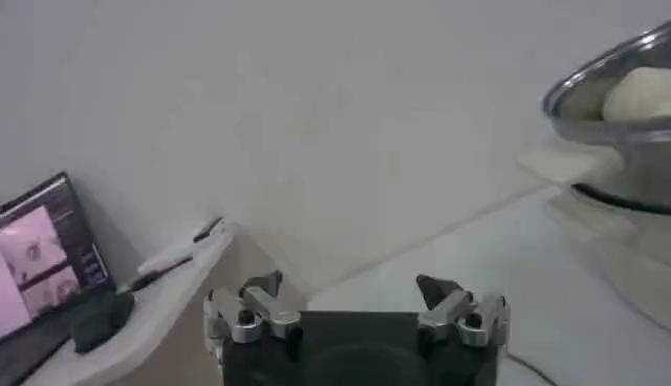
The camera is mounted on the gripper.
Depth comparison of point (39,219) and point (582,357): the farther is point (39,219).
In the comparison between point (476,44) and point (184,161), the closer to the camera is point (476,44).
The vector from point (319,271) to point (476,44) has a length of 50.7 cm.
